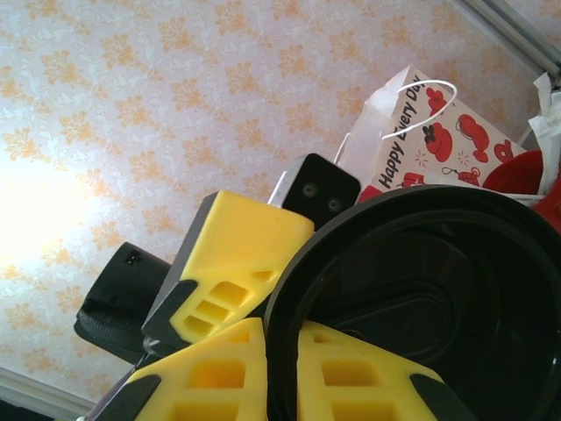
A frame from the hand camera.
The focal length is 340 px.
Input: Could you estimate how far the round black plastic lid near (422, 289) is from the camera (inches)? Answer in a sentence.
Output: I'd say 4.4 inches.
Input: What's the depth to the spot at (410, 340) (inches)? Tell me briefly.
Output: 4.5 inches from the camera.
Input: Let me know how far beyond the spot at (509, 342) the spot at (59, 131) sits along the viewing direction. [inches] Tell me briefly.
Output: 17.8 inches farther.
